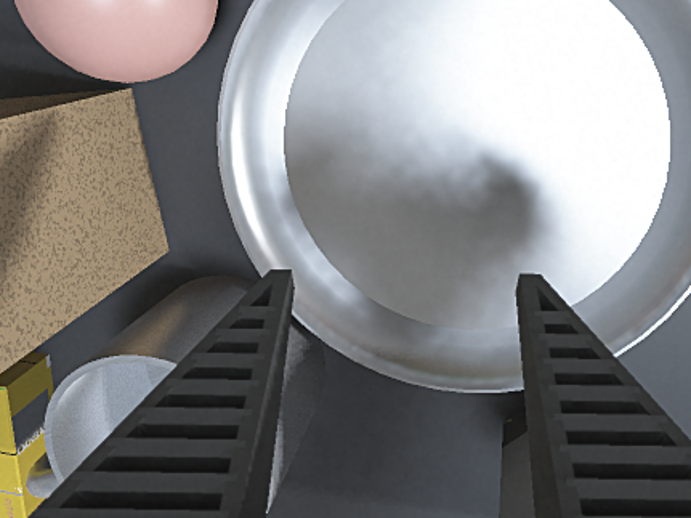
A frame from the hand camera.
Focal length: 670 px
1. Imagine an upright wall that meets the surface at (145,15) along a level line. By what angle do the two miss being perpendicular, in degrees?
47 deg
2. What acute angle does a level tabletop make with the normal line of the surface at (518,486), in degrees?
0 deg
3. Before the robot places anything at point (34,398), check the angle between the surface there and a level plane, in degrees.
90 deg
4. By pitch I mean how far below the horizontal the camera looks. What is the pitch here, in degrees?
64 deg
